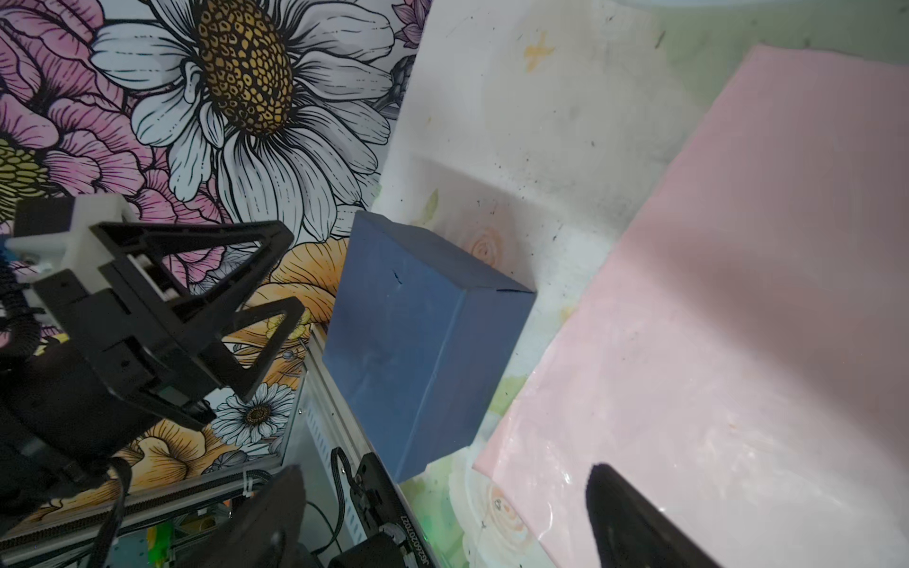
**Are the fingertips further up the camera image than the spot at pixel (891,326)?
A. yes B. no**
B. no

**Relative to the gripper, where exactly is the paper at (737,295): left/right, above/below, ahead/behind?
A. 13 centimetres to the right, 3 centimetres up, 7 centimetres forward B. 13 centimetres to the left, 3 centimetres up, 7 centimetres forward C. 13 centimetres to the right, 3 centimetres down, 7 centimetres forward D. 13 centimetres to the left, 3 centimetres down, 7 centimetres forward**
A. 13 centimetres to the right, 3 centimetres up, 7 centimetres forward

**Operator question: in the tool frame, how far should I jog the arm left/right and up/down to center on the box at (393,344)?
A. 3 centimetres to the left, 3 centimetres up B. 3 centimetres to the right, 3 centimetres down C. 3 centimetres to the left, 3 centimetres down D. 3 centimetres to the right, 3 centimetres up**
C. 3 centimetres to the left, 3 centimetres down

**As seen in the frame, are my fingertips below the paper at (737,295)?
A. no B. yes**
B. yes

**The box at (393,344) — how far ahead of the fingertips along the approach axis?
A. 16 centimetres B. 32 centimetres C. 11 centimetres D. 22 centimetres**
C. 11 centimetres

